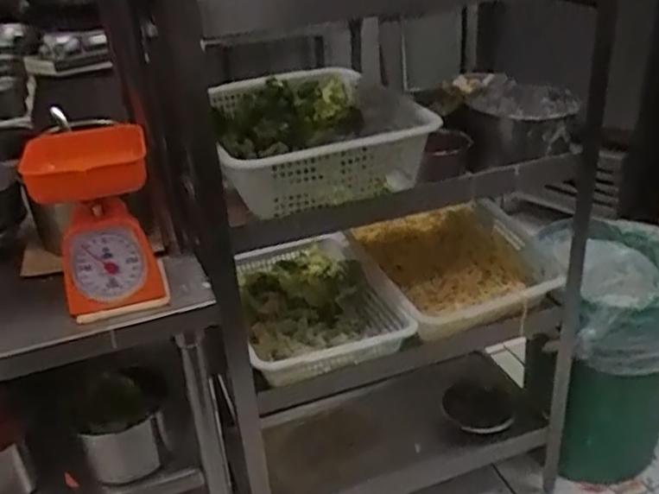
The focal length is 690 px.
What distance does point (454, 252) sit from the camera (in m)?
1.492

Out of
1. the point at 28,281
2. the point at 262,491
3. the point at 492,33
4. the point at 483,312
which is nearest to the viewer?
the point at 28,281

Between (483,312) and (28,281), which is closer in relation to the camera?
(28,281)

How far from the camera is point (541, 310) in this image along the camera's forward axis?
1383mm

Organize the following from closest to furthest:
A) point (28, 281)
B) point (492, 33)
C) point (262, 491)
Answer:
point (28, 281) < point (492, 33) < point (262, 491)

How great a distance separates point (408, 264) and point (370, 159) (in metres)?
0.498

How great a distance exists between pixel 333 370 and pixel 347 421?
0.506 metres

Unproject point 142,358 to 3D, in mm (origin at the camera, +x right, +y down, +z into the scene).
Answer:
(-316, 189, 1167)

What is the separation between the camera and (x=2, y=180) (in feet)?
3.867

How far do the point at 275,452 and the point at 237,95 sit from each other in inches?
33.92

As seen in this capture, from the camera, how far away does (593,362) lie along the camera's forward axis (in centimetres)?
152.1

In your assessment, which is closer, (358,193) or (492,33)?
(358,193)

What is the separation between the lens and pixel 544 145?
1.190m

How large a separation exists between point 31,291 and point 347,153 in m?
0.526

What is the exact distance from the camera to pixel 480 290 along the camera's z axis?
1.403 meters

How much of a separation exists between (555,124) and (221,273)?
2.213 feet

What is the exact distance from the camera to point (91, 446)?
1.082 m

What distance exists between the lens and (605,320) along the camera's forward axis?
1.446 metres

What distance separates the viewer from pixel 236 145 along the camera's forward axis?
3.855 feet

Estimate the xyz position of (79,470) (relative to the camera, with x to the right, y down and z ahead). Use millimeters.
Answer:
(-406, 362, 1122)

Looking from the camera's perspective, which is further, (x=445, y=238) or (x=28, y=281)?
(x=445, y=238)

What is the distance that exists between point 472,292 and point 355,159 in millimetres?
503

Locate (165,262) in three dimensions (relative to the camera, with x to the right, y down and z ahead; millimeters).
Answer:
(-240, 23, 1010)
